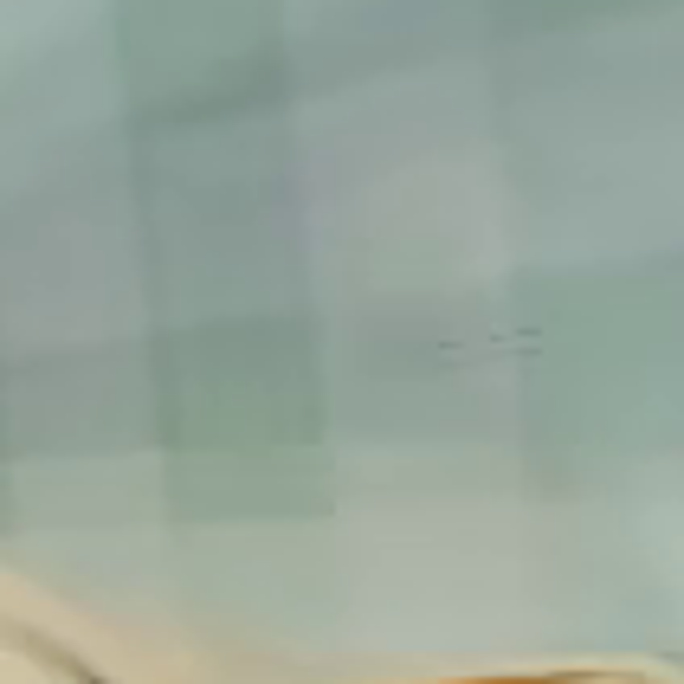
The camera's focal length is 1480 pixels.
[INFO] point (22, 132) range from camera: 33.0 centimetres.
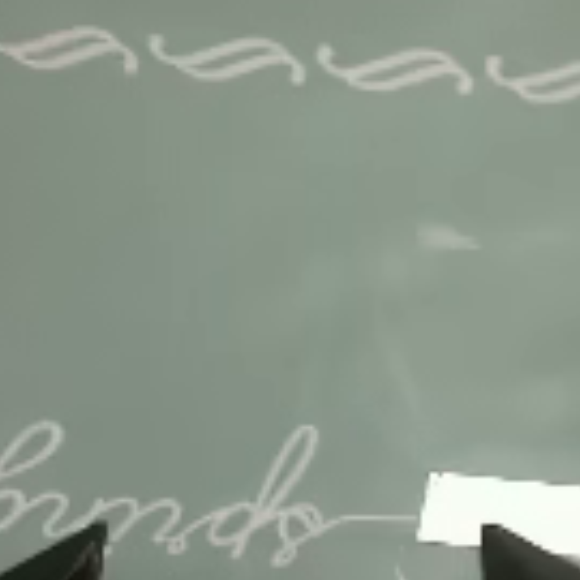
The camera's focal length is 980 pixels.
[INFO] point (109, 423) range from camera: 27.5 centimetres.
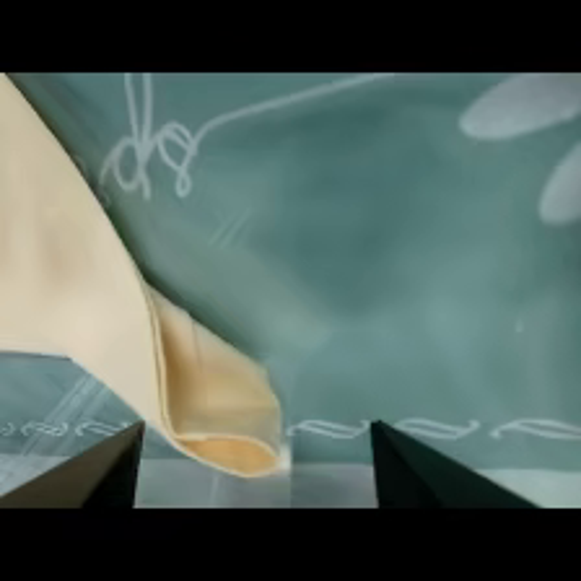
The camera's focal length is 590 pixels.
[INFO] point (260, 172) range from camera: 18.0 centimetres.
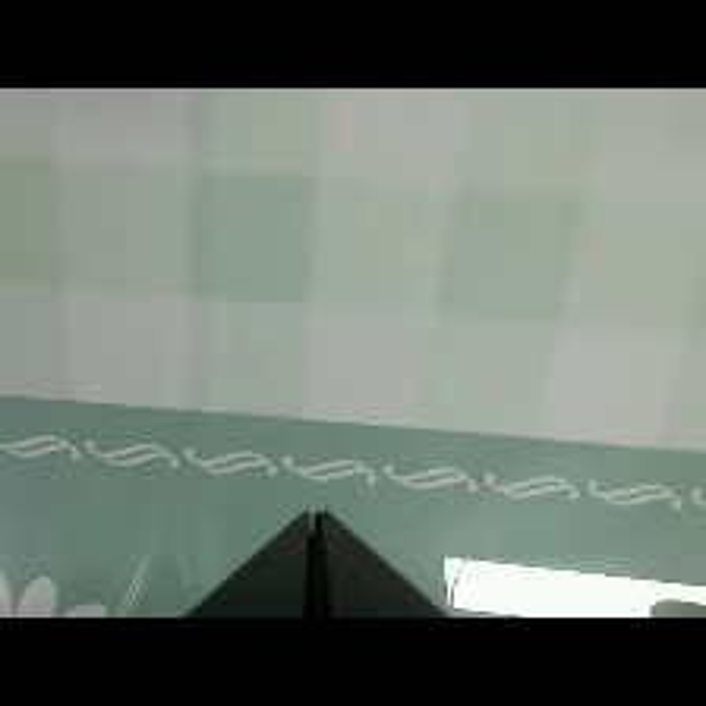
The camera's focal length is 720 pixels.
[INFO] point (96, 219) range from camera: 24.8 centimetres.
